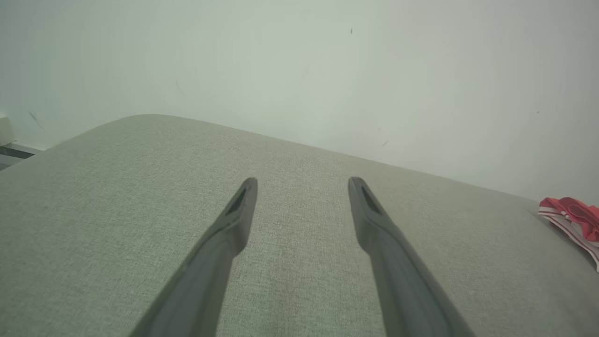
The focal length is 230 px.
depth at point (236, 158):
35 centimeters
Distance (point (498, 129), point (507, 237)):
43 centimeters
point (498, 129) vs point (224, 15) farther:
point (498, 129)
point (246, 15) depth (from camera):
50 centimeters
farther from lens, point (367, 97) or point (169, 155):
point (367, 97)
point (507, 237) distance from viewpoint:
33 centimeters
